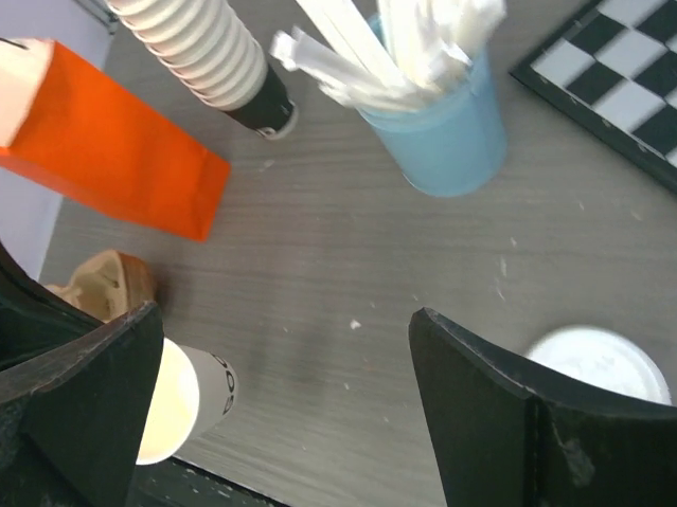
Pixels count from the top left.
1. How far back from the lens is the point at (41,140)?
38.4 centimetres
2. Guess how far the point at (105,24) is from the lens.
88.5 centimetres
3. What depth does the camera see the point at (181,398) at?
30.7 centimetres
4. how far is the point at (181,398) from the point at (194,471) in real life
25.9 centimetres
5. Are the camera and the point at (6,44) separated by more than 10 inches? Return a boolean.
true
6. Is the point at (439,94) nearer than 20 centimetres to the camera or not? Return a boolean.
false
